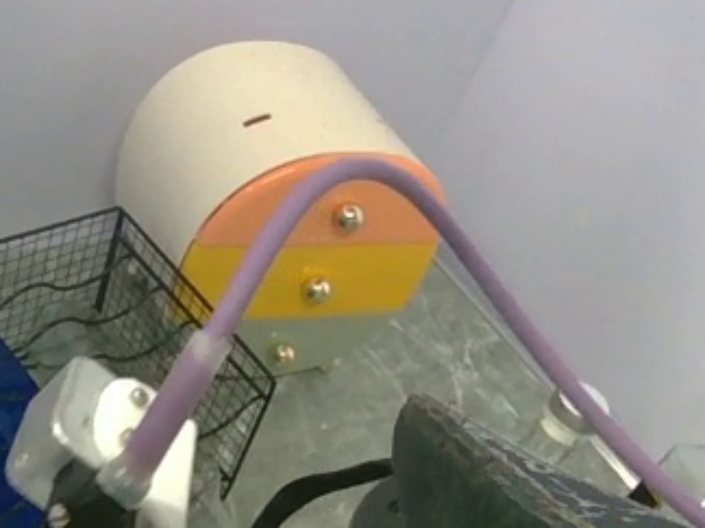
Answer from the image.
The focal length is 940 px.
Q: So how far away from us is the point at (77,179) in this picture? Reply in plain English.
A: Relative to the camera, the point at (77,179) sits at a depth of 33.3 in.
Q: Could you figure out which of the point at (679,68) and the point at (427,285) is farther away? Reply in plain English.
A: Of the point at (679,68) and the point at (427,285), the more remote from the camera is the point at (427,285).
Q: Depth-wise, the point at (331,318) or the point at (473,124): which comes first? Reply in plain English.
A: Weighing the point at (331,318) against the point at (473,124) for camera distance, the nearer is the point at (331,318).
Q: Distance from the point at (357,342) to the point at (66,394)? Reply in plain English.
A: Between the point at (66,394) and the point at (357,342), the distance is 24.1 in.
